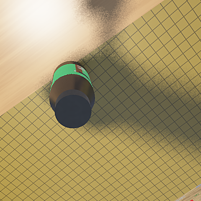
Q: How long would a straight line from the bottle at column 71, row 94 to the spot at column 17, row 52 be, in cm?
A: Looks like 11.3cm.
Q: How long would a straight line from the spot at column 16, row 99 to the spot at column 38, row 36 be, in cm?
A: Looks like 8.0cm.
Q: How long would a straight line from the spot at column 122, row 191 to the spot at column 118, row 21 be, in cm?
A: Looks like 23.9cm.
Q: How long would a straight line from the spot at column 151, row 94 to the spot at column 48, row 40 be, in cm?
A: Looks like 14.1cm.
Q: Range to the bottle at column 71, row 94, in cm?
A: 18.5cm from the camera.
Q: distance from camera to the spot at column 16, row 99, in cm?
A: The camera is 27.8cm from the spot at column 16, row 99.
